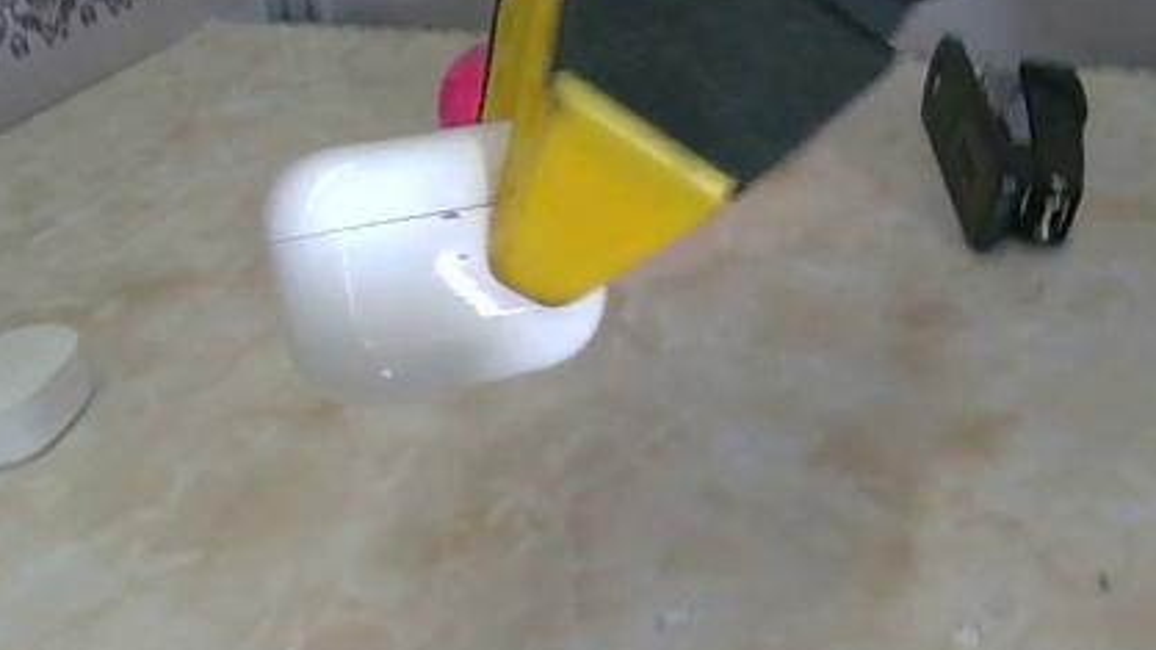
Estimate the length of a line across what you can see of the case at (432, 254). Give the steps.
Real span ≈ 4.3 cm
Edge pixels: (407, 140), (462, 386)
Span in the image = sqrt((462 - 407)^2 + (386 - 140)^2) = 252 px
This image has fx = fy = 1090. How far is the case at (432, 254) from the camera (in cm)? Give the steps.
Depth = focal length * real span / span in the image = 1090 * 4.3 / 252 = 18.6 cm
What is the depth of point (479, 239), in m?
0.183
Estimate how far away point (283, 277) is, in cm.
17.8
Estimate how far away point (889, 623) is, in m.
0.279
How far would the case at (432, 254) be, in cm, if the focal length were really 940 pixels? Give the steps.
Depth = focal length * real span / span in the image = 940 * 4.3 / 252 = 16.0 cm
